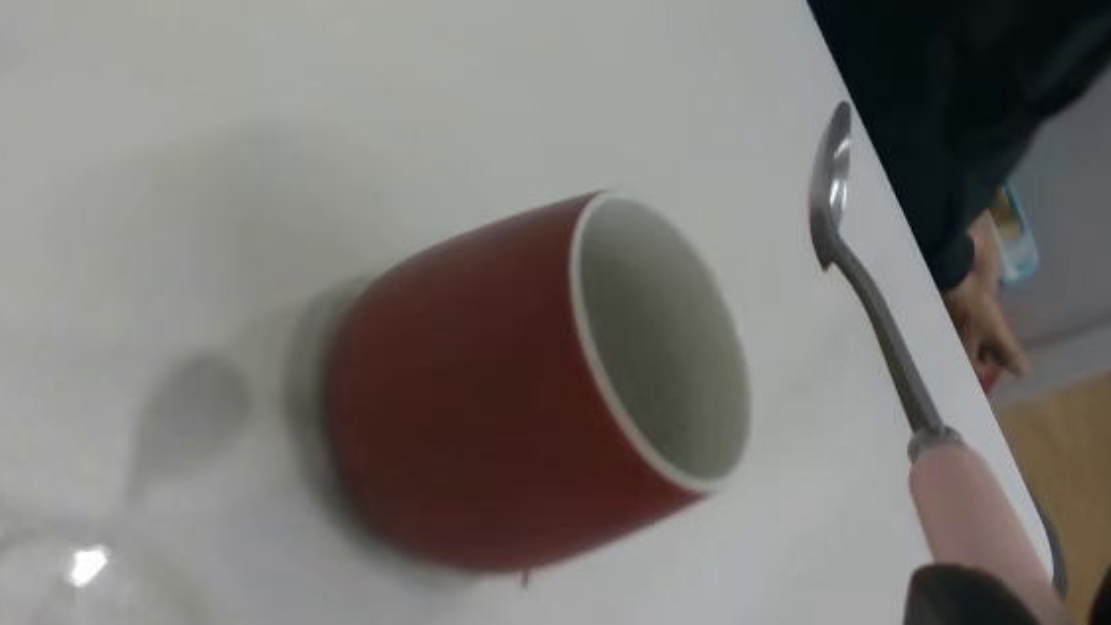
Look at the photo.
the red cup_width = 109mm
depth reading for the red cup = 264mm
